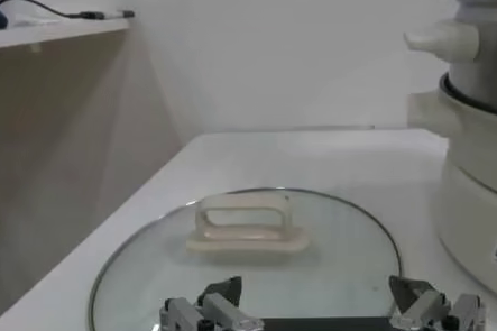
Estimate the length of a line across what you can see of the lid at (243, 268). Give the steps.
True size: about 28.6 cm
Edge pixels: (89, 306), (389, 234)
Size in the image = sqrt((389 - 89)^2 + (306 - 234)^2) = 309 px
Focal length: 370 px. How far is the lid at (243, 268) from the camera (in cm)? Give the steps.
Distance from the camera = focal length * true size / size in the image = 370 * 28.6 / 309 = 34.2 cm
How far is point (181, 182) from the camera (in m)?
0.525
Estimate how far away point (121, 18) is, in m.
0.601
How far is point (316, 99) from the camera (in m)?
0.656
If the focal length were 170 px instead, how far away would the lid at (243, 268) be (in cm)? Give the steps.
Distance from the camera = focal length * true size / size in the image = 170 * 28.6 / 309 = 15.7 cm
